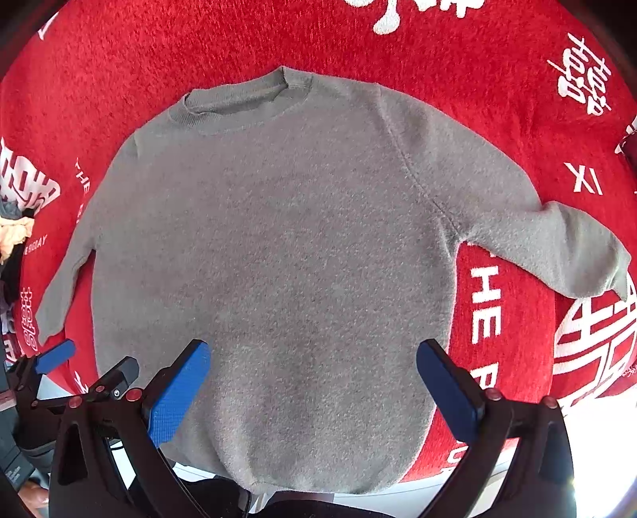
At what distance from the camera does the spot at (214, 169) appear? ~22.9 cm.
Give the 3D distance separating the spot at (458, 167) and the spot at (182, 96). ~35.2 cm.
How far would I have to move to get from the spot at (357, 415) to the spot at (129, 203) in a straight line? ~34.3 cm.
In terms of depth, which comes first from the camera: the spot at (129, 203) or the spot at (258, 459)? The spot at (258, 459).
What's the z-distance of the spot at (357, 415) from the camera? ~18.0 cm.
